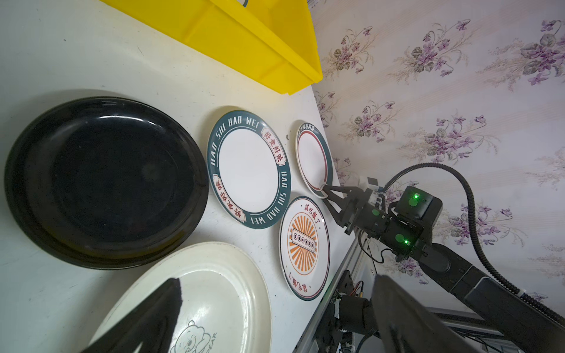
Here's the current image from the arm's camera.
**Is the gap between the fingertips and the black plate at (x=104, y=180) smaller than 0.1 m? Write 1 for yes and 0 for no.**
0

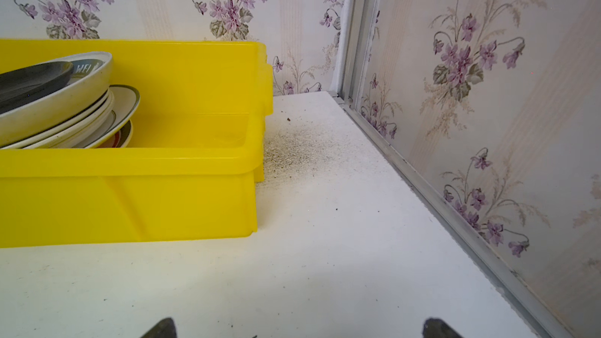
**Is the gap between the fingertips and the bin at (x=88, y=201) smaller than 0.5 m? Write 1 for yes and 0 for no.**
1

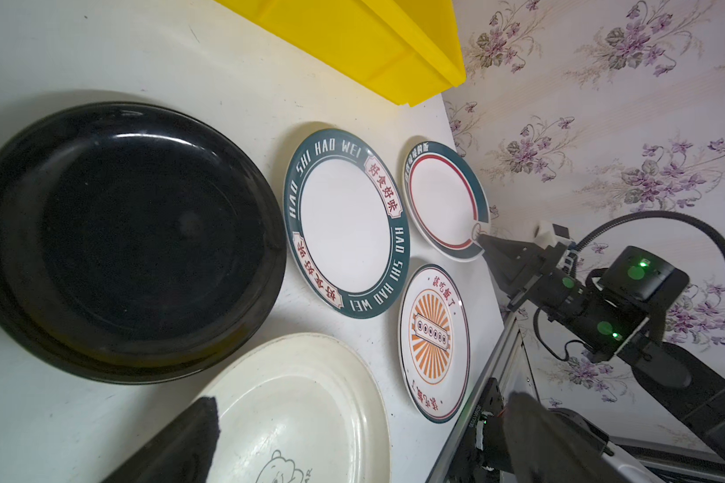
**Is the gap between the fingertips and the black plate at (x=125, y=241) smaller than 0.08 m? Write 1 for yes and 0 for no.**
0

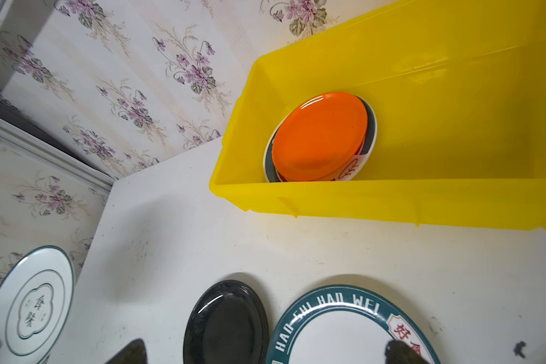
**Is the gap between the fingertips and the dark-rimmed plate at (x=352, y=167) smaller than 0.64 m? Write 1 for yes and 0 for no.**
1

